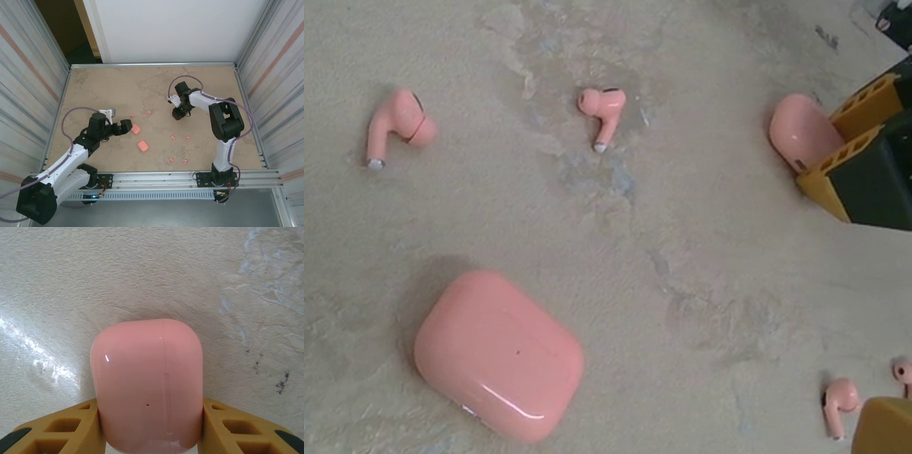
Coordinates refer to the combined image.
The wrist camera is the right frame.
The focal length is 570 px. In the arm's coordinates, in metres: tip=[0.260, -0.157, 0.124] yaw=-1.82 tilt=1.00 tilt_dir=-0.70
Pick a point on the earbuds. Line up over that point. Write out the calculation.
Earbuds: pixel (401, 128)
Spot straight below the gripper: (369, 442)
Gap right in the image ~ -0.008 m, after correcting for the viewing angle (in raw pixels, the point is right of the landing spot)
Gap up in the image ~ 0.107 m
Image right, in the arm's axes = (cos(yaw), sin(yaw)) = (cos(-1.82), sin(-1.82)) = (-0.247, -0.969)
Image up, in the arm's axes = (-sin(yaw), cos(yaw)) = (0.969, -0.247)
Move = gap right * image right + gap up * image up = -0.008 * (-0.247, -0.969) + 0.107 * (0.969, -0.247) = (0.106, -0.019) m
Target = tip + move = (0.260, -0.157) + (0.106, -0.019) = (0.366, -0.176) m
Distance to move = sqrt(0.106**2 + (-0.019)**2) = 0.108 m
Already lined up (within 0.02 m)? 0.108 >= 0.02, so no
